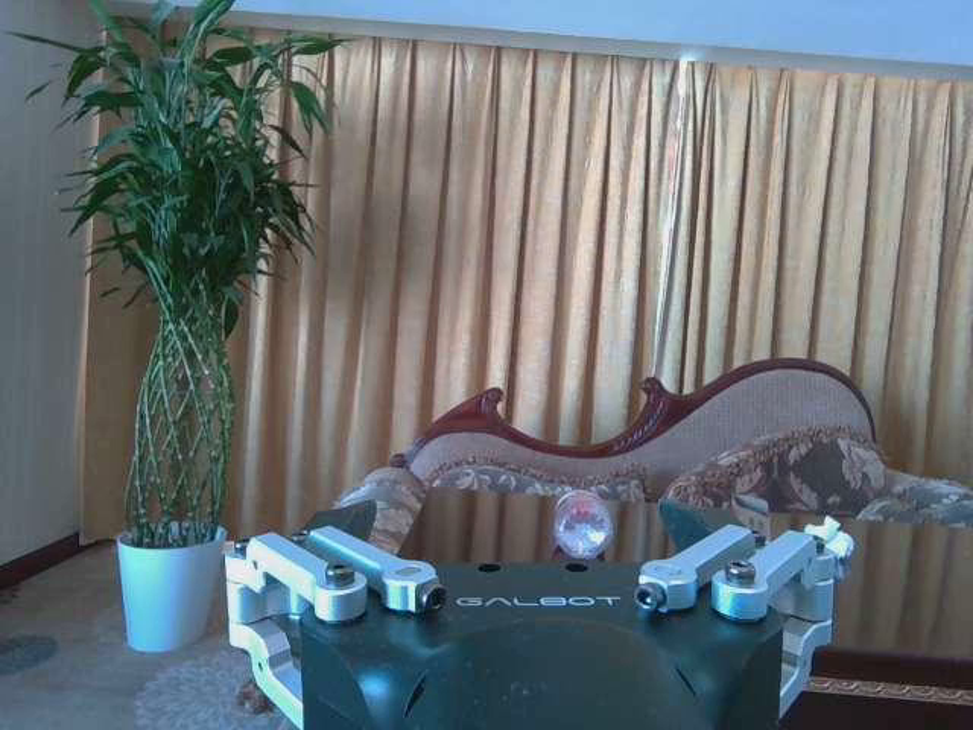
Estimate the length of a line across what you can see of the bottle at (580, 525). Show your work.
Actual size ≈ 6.4 cm
Opposite edges: (554, 525), (613, 525)
Apparent size = 613 − 554 = 59 px
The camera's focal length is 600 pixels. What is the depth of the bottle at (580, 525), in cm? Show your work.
Distance = focal length × actual size / apparent size = 600 × 6.4 / 59 = 65.1 cm
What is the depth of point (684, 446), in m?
2.07
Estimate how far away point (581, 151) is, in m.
2.62
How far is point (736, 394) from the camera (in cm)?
210.2
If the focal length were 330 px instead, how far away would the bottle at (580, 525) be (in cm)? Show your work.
Distance = focal length × actual size / apparent size = 330 × 6.4 / 59 = 35.8 cm
